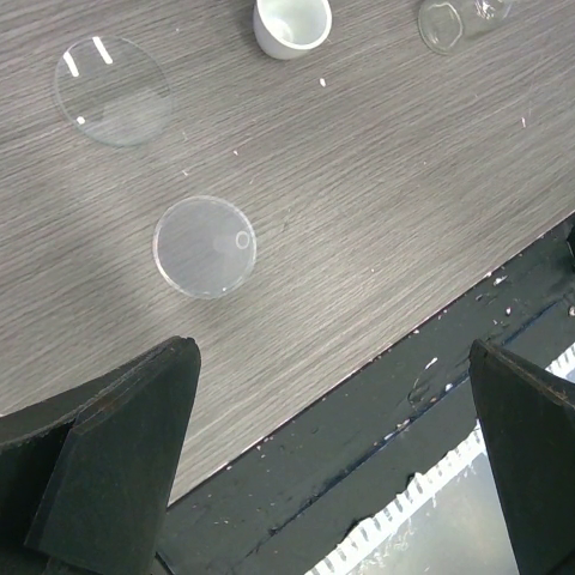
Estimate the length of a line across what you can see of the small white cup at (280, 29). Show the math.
Physical span ≈ 4.5 cm
Opposite edges: (254, 29), (330, 29)
Span in pixels = 330 − 254 = 76 px
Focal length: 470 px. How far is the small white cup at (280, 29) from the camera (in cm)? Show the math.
Depth = focal length × physical span / span in pixels = 470 × 4.5 / 76 = 27.8 cm
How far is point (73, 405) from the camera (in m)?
0.09
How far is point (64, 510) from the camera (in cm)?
7.6
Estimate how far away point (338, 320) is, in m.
0.34
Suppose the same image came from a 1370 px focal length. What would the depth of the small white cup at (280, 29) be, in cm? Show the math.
Depth = focal length × physical span / span in pixels = 1370 × 4.5 / 76 = 81.1 cm
